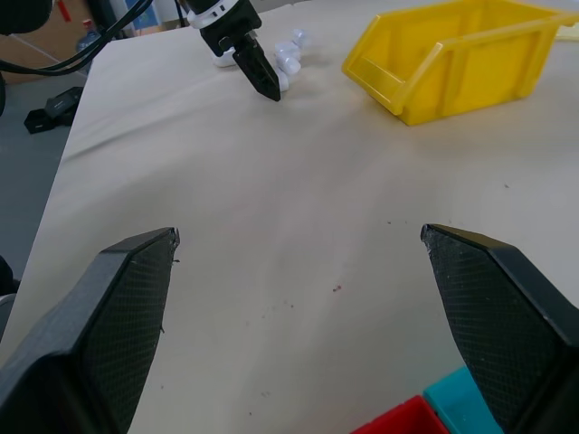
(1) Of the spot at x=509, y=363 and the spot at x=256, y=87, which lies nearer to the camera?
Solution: the spot at x=509, y=363
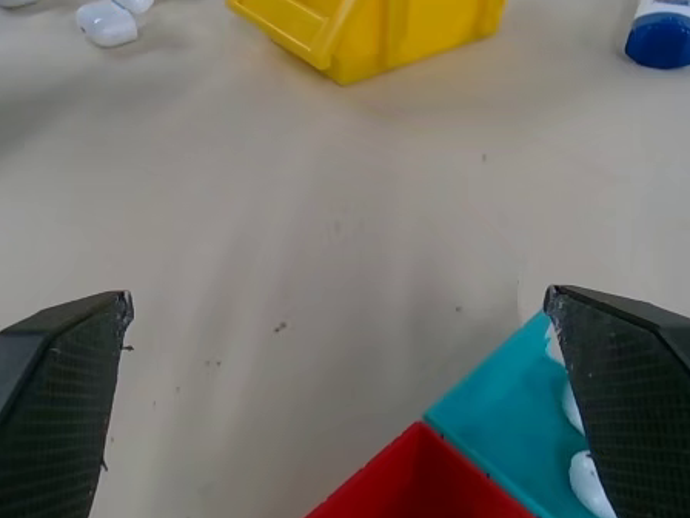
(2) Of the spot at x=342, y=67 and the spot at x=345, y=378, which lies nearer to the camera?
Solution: the spot at x=345, y=378
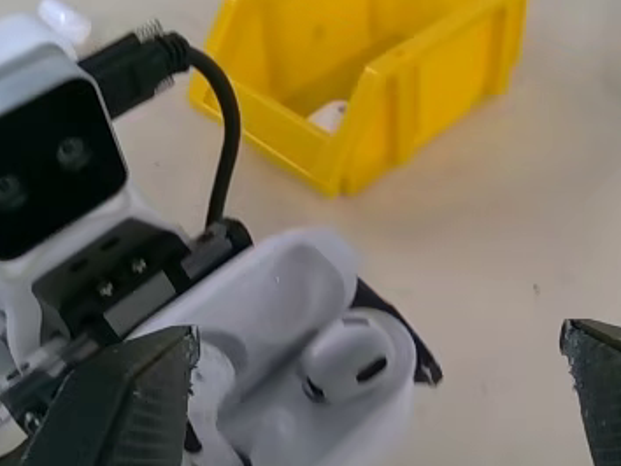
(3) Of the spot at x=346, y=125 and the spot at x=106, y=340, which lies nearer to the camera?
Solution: the spot at x=106, y=340
